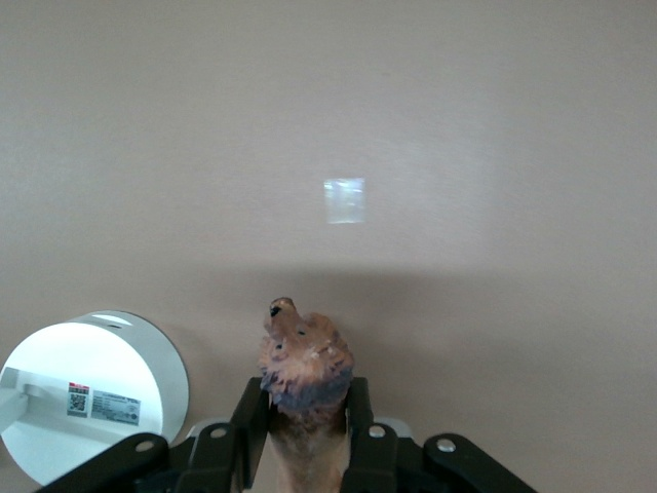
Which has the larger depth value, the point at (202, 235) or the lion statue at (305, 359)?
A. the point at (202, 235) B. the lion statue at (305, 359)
A.
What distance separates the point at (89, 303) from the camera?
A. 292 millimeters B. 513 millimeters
A.
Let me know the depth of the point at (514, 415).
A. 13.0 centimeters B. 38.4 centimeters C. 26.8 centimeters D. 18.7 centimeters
C.
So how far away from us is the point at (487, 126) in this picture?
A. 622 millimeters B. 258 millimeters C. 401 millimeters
B.
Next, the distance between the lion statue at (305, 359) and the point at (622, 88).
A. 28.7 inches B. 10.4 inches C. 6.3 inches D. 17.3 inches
B.
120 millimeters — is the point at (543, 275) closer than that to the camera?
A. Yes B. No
B.
